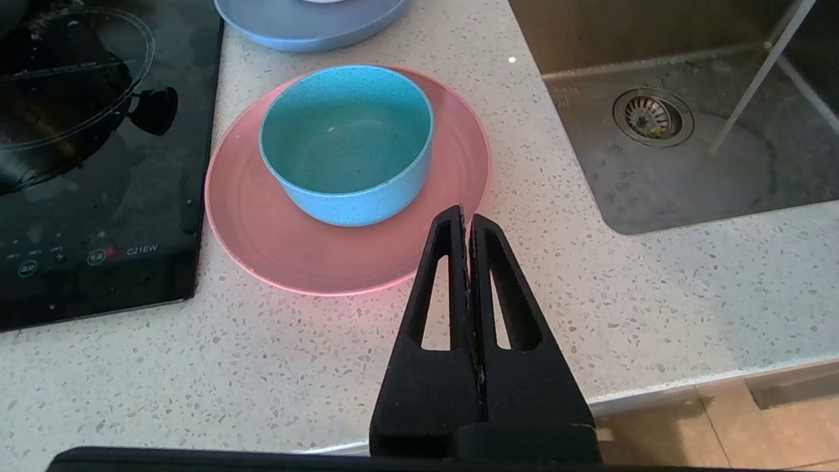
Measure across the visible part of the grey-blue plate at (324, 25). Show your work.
Actual size ≈ 14.9 cm
Endpoints: (231, 25), (388, 25)
Apparent size = 388 - 231 = 157 px
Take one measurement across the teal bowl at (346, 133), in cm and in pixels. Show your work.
Actual size ≈ 12.2 cm
Endpoints: (346, 65), (346, 225)
Apparent size = 225 - 65 = 160 px
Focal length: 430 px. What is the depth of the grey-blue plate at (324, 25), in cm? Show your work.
Depth = focal length · actual size / apparent size = 430 · 14.9 / 157 = 40.8 cm
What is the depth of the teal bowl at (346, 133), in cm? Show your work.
Depth = focal length · actual size / apparent size = 430 · 12.2 / 160 = 32.8 cm
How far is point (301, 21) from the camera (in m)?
0.437
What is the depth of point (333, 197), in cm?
27.0
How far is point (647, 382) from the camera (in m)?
0.262
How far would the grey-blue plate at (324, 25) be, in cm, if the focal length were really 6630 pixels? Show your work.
Depth = focal length · actual size / apparent size = 6630 · 14.9 / 157 = 629.2 cm
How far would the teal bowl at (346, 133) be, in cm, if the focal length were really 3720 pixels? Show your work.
Depth = focal length · actual size / apparent size = 3720 · 12.2 / 160 = 283.6 cm
